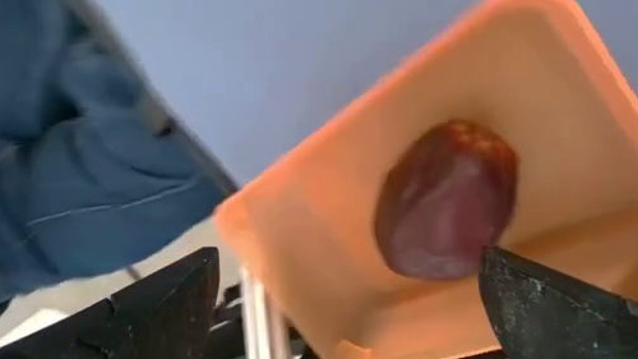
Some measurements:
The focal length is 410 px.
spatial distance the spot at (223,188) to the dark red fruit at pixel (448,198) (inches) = 6.9
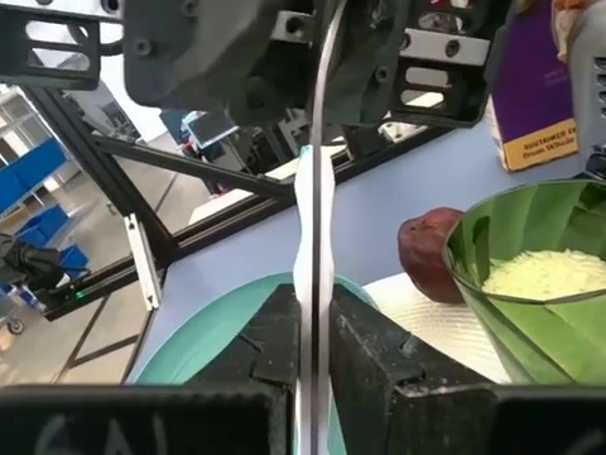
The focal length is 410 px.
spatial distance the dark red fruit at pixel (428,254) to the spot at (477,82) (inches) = 6.6
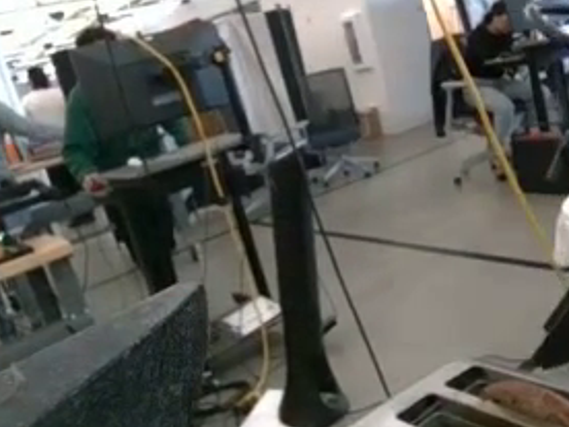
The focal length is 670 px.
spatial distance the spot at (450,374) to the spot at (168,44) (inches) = 100.6
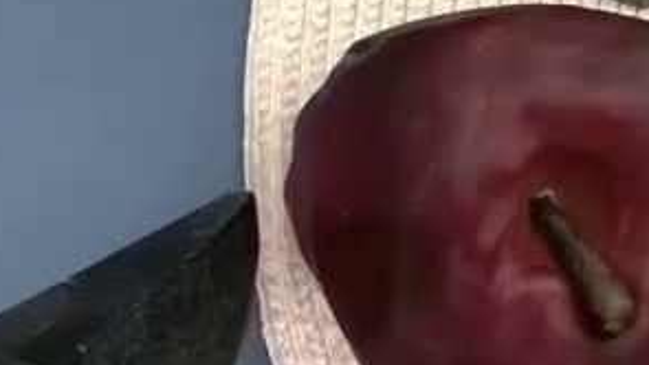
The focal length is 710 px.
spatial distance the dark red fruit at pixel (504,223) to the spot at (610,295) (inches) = 0.6
